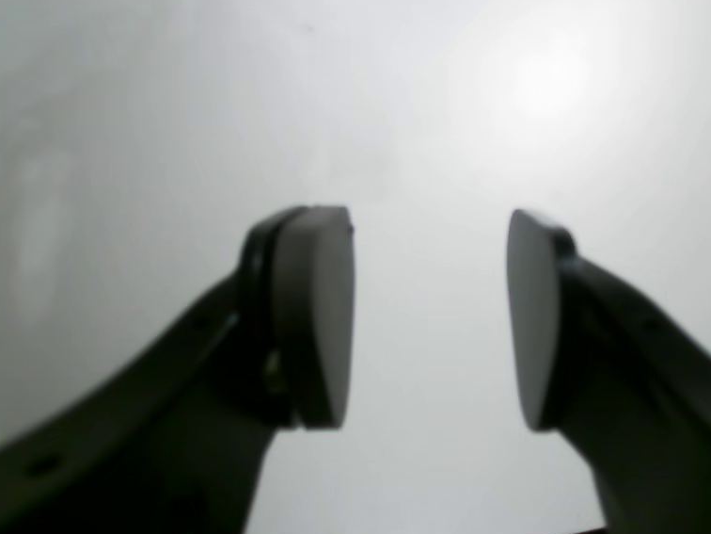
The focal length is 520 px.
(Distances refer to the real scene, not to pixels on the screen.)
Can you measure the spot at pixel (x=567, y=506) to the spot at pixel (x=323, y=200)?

That's roughly 206mm.

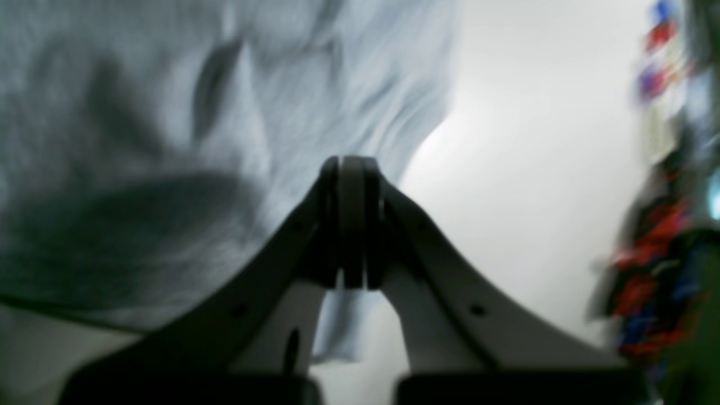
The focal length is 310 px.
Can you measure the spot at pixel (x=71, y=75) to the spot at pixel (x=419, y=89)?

That's roughly 195mm.

